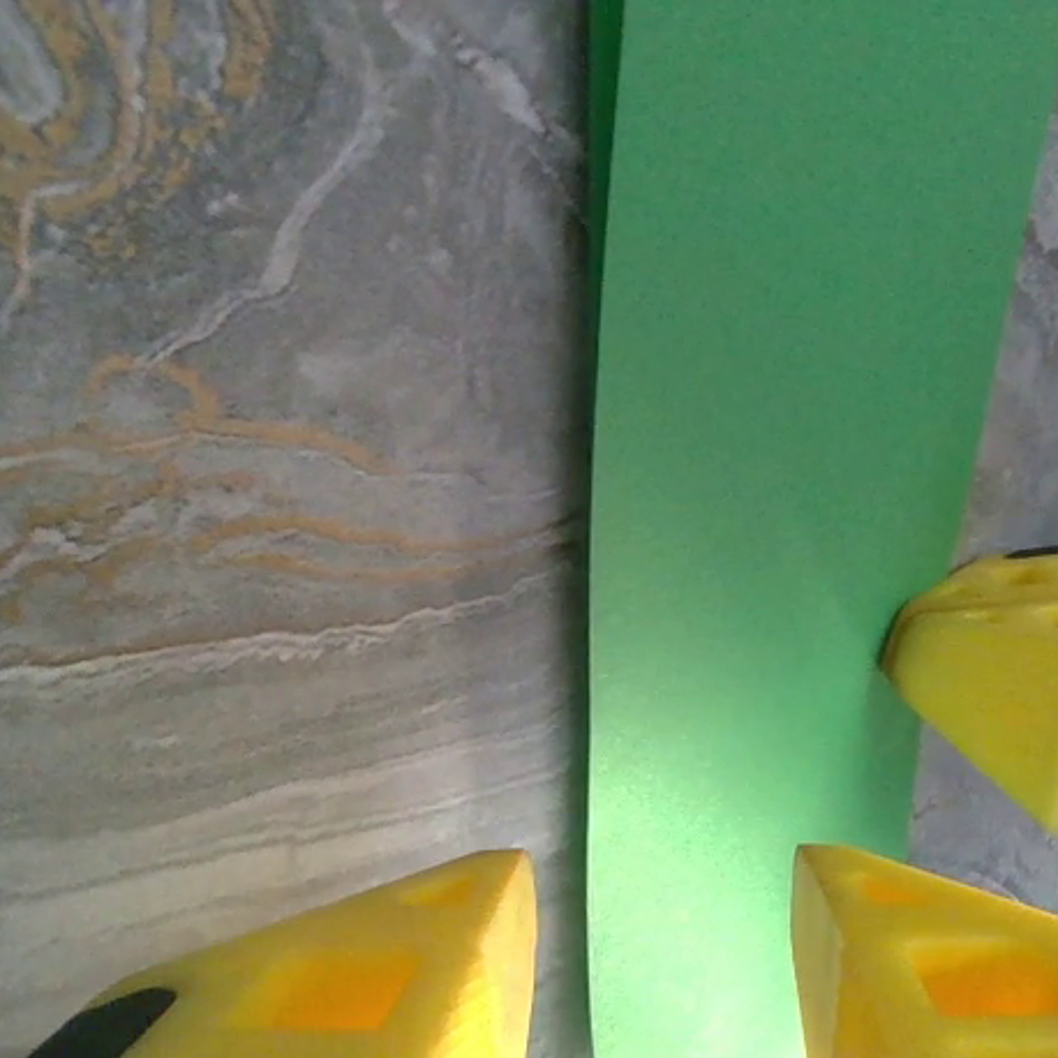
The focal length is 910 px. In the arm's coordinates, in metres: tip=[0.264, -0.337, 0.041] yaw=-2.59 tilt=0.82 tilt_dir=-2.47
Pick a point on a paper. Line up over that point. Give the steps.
Paper: at (821, 463)
Where the gripper would land: (504, 794)
Error right in the picture: about 0.058 m
Error up in the picture: about 0.030 m
Picture right, in the arm's axes = (cos(yaw), sin(yaw)) = (cos(-2.59), sin(-2.59)) = (-0.852, -0.524)
Picture up, in the arm's axes = (-sin(yaw), cos(yaw)) = (0.524, -0.852)
Move = error right * picture right + error up * picture up = 0.058 * (-0.852, -0.524) + 0.030 * (0.524, -0.852) = (-0.034, -0.056) m
Target = tip + move = (0.264, -0.337) + (-0.034, -0.056) = (0.230, -0.393) m
Distance to move = sqrt((-0.034)^2 + (-0.056)^2) = 0.066 m
Lined up already (within 0.02 m)? 0.066 >= 0.02, so no
